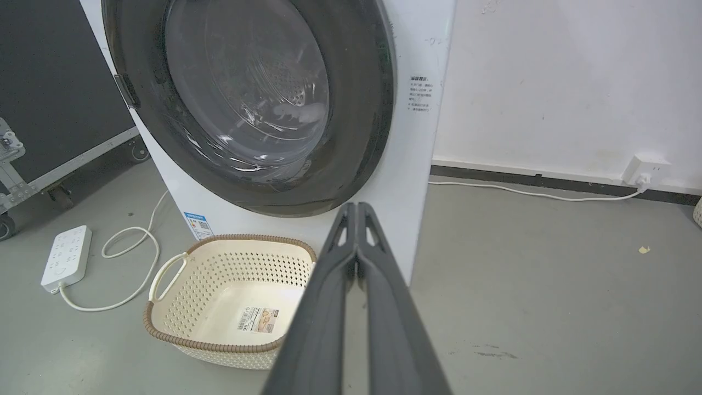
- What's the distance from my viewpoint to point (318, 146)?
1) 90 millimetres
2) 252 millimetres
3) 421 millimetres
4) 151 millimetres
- 3) 421 millimetres
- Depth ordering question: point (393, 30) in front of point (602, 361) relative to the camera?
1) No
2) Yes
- 2) Yes
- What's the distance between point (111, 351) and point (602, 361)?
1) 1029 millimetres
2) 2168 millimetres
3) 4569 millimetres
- 1) 1029 millimetres
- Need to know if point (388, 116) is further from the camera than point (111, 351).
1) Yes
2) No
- 2) No
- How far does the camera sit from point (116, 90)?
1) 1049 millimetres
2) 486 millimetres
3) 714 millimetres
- 1) 1049 millimetres
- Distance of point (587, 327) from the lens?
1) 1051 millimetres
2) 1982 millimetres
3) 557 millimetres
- 3) 557 millimetres
